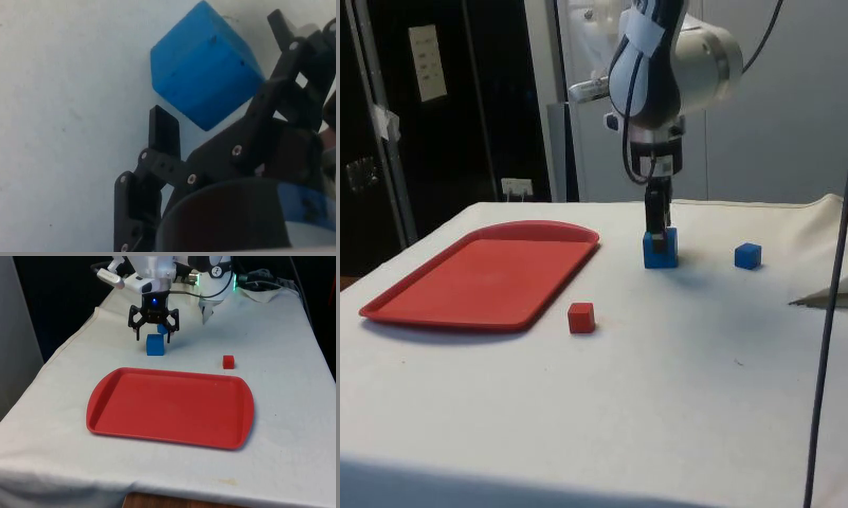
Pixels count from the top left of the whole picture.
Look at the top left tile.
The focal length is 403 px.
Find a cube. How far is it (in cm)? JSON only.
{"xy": [203, 72], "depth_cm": 23.1}
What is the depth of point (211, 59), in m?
0.227
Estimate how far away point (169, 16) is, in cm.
26.1
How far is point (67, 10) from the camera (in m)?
0.254
